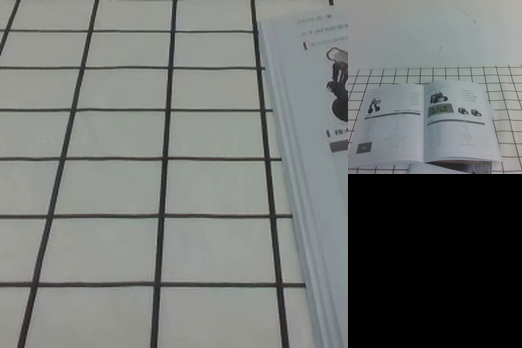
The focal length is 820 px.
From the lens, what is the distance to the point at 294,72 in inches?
19.28

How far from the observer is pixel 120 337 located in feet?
1.15

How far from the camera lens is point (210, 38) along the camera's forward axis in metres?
0.54

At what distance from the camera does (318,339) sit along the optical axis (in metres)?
0.34

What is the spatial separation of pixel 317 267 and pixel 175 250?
2.65 inches

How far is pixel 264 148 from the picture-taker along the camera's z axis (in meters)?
0.44

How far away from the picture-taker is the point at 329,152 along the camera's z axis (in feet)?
1.41

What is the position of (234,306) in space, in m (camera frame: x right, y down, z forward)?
(0.027, 0.058, 0.359)

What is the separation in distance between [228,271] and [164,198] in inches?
2.37

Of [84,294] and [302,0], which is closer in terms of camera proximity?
[84,294]

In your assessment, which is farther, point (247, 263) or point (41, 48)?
point (41, 48)

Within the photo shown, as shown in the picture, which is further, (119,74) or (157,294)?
(119,74)

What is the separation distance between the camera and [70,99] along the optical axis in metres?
0.49

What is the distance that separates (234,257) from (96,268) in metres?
0.06

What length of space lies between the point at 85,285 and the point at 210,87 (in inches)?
6.65

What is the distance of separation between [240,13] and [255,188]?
18.4cm

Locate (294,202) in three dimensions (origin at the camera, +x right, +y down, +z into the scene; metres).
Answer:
(0.060, 0.014, 0.407)

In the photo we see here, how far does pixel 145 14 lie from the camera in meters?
0.57

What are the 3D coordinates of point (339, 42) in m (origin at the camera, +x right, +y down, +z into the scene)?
(0.104, -0.083, 0.511)

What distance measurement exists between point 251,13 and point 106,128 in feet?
0.51

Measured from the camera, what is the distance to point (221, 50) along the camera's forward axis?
0.53 m
